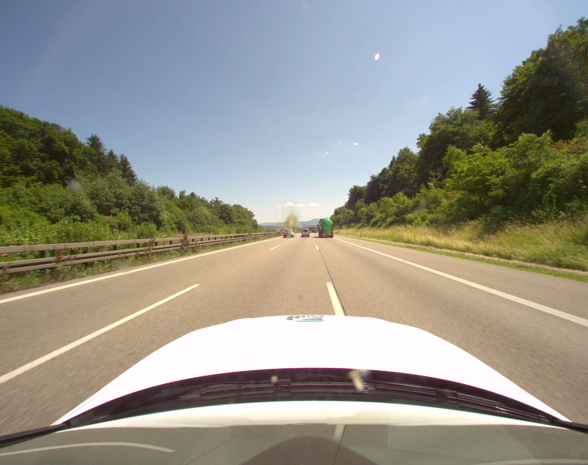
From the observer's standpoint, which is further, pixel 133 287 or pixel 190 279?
pixel 190 279

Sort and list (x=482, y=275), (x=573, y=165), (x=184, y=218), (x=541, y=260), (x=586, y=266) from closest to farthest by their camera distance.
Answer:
(x=482, y=275), (x=586, y=266), (x=541, y=260), (x=573, y=165), (x=184, y=218)

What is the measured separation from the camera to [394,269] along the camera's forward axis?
26.9 feet

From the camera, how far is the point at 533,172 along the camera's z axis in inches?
555

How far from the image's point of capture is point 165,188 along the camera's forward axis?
257 ft

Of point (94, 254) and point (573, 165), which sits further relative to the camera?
point (573, 165)

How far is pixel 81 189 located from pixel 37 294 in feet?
172

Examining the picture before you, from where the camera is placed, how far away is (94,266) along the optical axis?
9047mm

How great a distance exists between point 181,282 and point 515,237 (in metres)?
16.8

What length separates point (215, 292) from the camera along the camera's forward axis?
565cm

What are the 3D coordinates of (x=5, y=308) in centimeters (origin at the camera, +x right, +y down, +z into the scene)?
(-577, 149, 488)

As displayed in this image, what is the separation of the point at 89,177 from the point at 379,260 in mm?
65507

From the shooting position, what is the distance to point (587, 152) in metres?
12.1

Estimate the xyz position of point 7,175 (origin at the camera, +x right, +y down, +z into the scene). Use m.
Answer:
(-48.35, -9.50, 40.68)

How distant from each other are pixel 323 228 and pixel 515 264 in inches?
1402

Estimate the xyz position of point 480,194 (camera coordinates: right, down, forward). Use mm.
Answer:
(17703, -3586, 21102)

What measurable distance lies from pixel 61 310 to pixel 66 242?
17.1 feet

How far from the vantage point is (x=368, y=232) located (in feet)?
142

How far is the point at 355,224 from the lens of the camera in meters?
70.1

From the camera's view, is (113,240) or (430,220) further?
(430,220)

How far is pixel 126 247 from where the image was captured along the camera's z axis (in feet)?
36.5

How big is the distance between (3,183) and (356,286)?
2411 inches

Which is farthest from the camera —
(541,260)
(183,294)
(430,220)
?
(430,220)
